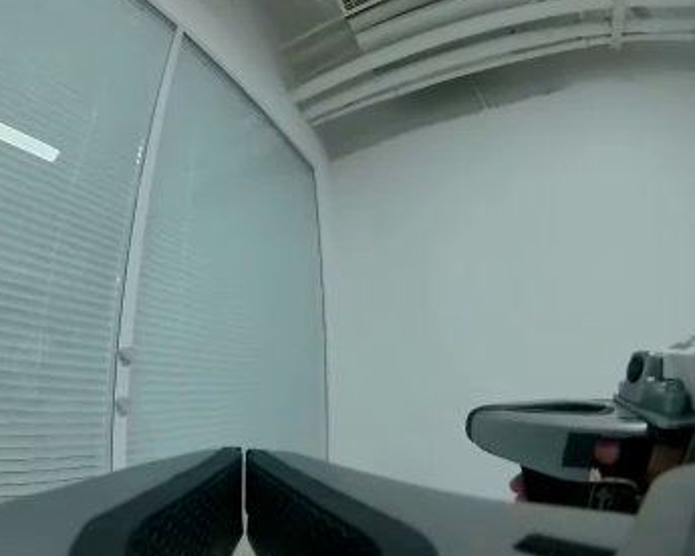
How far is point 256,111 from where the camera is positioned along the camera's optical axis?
4.538 feet

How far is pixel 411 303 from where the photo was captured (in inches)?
66.07

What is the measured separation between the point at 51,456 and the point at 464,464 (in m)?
1.608

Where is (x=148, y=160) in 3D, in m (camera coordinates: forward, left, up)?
(0.666, 0.505, 0.333)

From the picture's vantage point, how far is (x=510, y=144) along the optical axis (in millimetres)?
1916

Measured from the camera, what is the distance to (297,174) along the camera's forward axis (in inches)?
66.93

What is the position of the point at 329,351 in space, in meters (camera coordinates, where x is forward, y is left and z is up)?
(1.604, 0.086, -0.389)

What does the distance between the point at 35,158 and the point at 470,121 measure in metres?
2.372

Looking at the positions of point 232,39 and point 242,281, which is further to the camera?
point 232,39

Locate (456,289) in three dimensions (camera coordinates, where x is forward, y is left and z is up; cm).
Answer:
(165.8, -57.3, -5.3)

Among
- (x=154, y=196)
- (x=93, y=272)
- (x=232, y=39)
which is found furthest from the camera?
(x=232, y=39)

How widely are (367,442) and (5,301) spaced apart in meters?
1.547

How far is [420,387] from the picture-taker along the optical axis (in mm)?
1506

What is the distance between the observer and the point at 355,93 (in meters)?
2.058

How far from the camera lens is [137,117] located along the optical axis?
2.155 feet

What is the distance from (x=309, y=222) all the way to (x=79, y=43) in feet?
4.368

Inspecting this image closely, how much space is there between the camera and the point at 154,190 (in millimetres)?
678

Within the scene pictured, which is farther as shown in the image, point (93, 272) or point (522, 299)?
point (522, 299)

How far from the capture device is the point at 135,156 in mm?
633

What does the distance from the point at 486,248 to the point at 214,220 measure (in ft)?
4.643

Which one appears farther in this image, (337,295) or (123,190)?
(337,295)

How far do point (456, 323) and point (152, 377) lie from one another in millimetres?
1429

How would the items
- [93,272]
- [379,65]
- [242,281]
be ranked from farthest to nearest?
1. [379,65]
2. [242,281]
3. [93,272]
